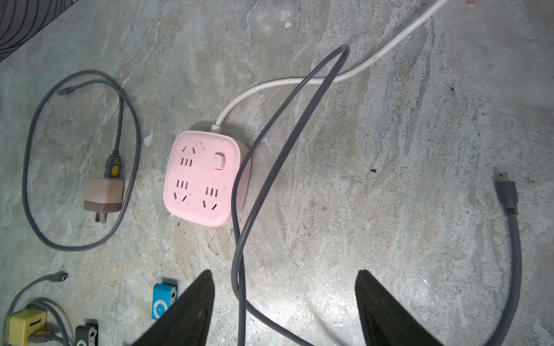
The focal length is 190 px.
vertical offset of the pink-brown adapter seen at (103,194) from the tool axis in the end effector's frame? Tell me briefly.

You'd move 6.3 centimetres down.

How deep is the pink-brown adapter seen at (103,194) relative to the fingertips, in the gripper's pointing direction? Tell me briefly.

Looks like 16.8 centimetres.

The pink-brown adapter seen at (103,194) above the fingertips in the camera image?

Yes.

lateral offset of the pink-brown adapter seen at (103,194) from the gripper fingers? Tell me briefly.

Roughly 25.6 centimetres to the left.

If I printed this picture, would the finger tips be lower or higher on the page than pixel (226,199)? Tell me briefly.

The finger tips are lower in the picture.

